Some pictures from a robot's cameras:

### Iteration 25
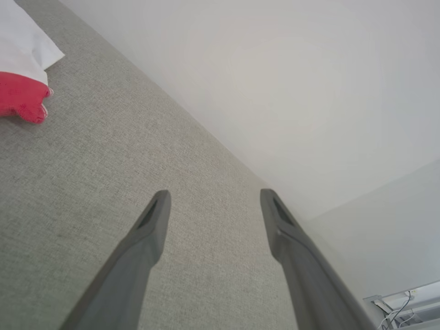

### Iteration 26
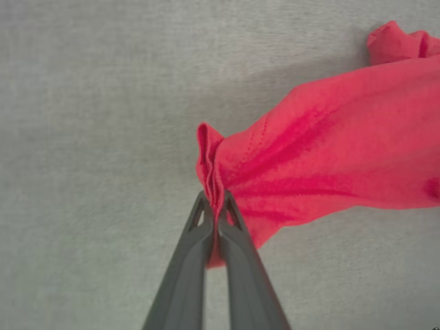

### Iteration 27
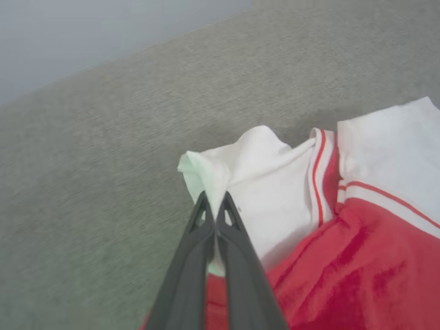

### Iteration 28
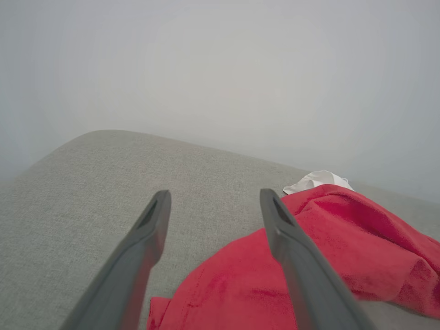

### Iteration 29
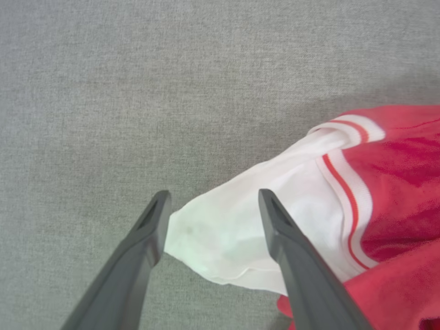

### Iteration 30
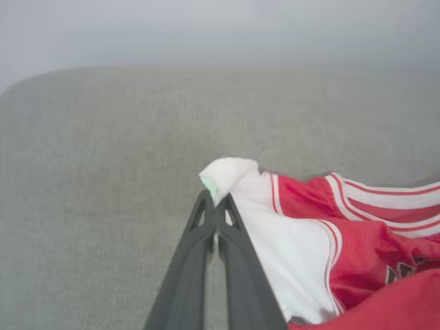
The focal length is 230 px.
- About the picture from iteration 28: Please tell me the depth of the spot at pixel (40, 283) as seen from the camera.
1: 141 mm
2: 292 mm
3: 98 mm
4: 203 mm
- 4
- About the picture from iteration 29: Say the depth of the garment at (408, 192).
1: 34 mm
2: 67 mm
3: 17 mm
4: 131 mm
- 4
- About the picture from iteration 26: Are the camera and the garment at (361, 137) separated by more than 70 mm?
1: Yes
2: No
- 1
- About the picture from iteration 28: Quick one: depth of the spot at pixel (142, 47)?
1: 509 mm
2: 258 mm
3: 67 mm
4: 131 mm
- 1
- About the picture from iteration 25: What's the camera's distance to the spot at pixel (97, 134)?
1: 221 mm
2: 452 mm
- 1
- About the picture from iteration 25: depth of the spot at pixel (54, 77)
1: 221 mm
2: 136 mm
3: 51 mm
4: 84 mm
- 1
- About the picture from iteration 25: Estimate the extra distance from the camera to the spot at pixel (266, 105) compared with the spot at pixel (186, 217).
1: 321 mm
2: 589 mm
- 1
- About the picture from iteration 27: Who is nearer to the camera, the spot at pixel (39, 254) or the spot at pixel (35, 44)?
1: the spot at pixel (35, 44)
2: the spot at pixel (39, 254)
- 2
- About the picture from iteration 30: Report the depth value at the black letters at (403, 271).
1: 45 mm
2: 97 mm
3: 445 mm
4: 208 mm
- 4
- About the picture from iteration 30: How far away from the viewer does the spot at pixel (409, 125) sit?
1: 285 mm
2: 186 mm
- 1
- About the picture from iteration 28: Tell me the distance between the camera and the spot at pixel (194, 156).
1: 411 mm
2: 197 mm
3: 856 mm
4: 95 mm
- 1
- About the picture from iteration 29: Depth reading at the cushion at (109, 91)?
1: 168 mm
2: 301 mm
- 1
